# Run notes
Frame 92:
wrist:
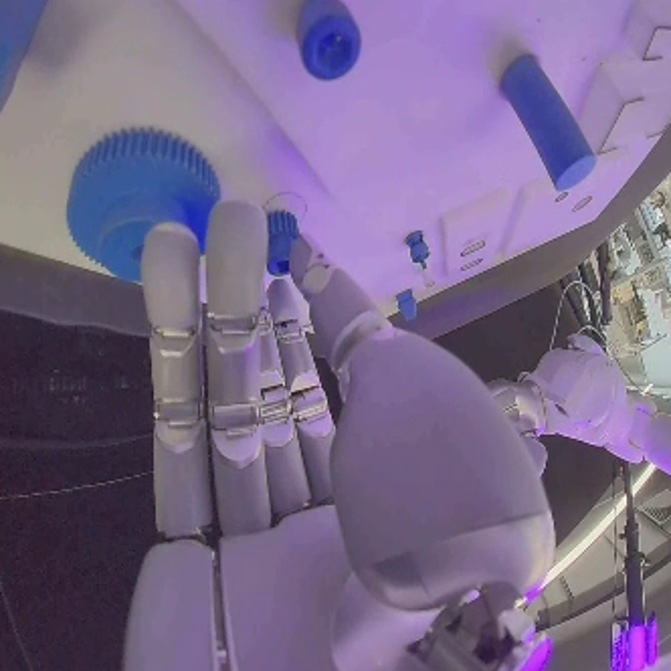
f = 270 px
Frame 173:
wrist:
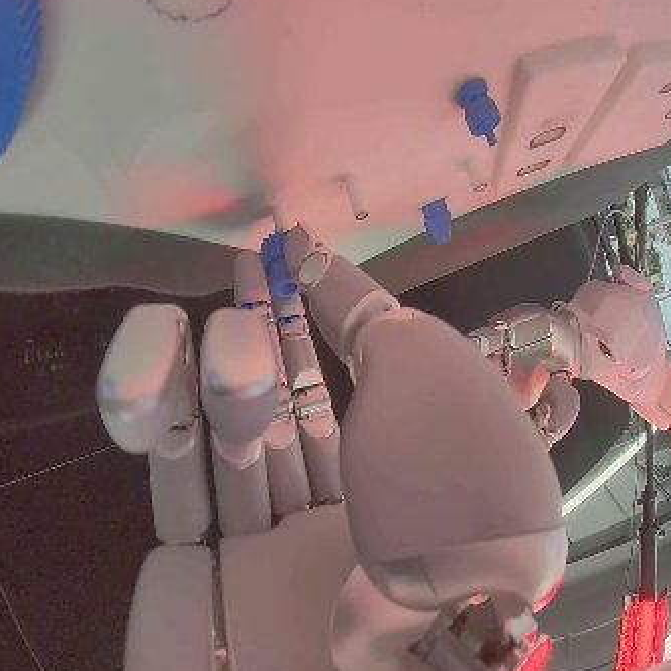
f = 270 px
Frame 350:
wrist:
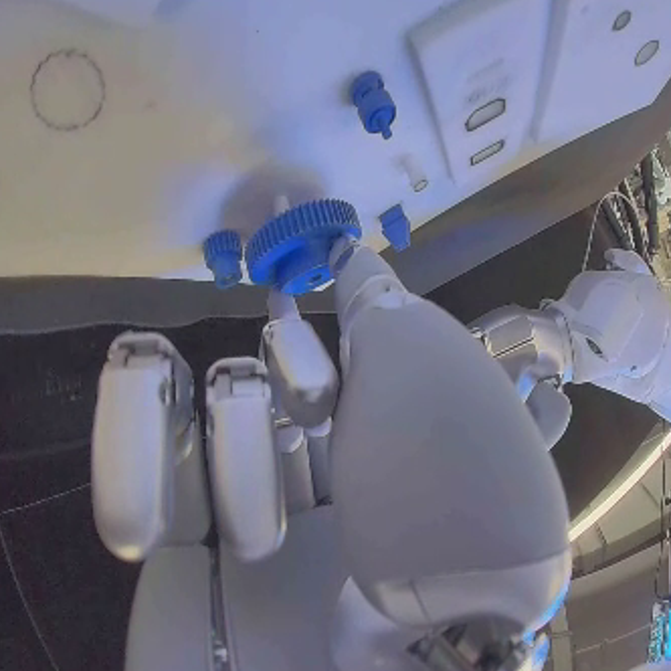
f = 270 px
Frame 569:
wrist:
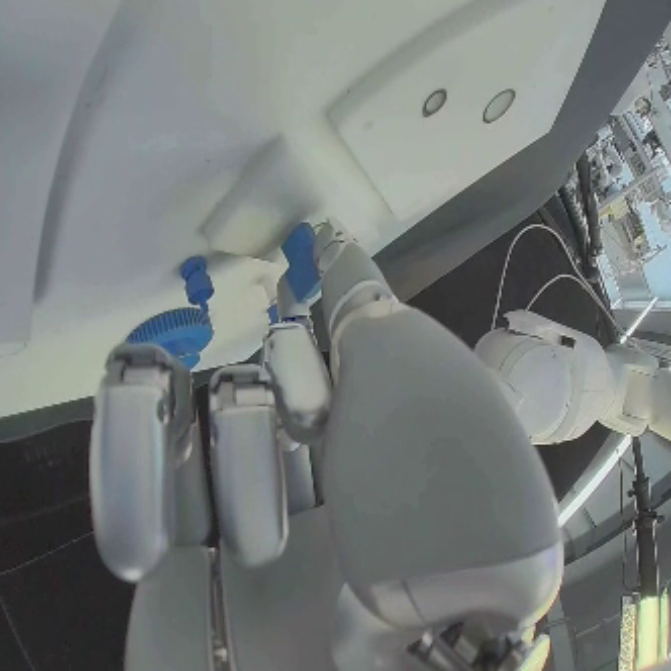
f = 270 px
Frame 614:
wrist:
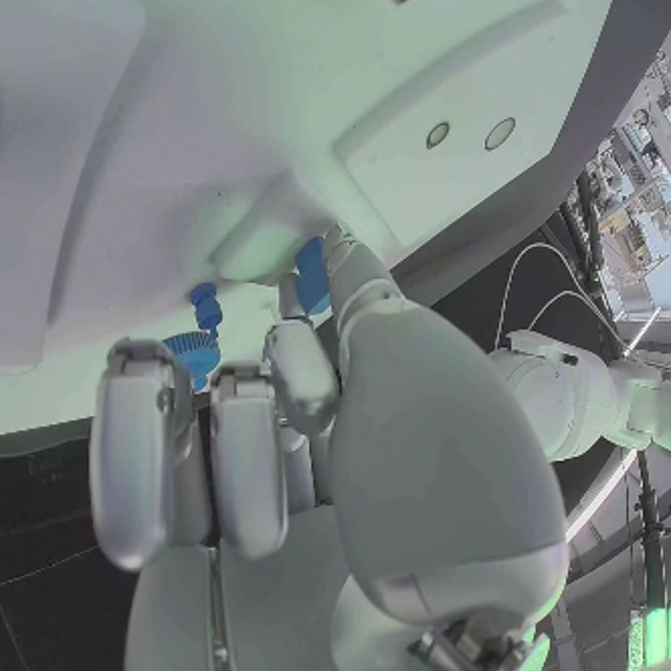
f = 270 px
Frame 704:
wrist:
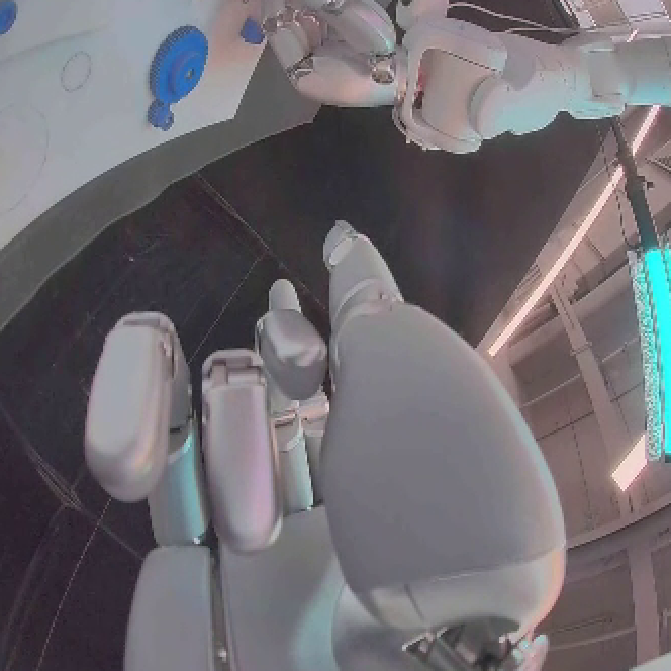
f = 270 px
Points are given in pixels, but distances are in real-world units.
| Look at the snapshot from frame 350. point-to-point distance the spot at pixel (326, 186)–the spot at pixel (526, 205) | 307 mm. |
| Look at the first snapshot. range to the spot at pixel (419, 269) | 248 mm. |
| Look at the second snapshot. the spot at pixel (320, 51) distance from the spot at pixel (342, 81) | 14 mm. |
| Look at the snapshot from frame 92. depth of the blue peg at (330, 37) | 43 mm. |
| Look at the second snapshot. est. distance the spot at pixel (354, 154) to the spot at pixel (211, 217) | 73 mm. |
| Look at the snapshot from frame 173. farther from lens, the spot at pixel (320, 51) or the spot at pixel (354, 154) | The spot at pixel (354, 154). |
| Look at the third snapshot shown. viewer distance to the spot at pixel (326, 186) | 145 mm. |
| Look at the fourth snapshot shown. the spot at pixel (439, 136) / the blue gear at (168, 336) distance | 176 mm. |
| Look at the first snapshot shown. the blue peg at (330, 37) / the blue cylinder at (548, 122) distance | 71 mm. |
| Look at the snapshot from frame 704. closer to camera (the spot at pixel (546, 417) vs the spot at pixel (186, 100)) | The spot at pixel (186, 100). |
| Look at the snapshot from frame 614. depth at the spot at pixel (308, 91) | 72 mm. |
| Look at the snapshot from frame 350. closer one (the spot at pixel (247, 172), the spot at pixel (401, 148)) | The spot at pixel (247, 172). |
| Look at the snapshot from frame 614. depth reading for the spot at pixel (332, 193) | 120 mm. |
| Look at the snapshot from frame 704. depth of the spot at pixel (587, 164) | 940 mm. |
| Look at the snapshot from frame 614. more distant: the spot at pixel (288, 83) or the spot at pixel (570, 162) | The spot at pixel (570, 162). |
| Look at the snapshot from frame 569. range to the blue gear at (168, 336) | 148 mm. |
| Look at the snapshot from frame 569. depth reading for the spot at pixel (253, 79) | 66 mm. |
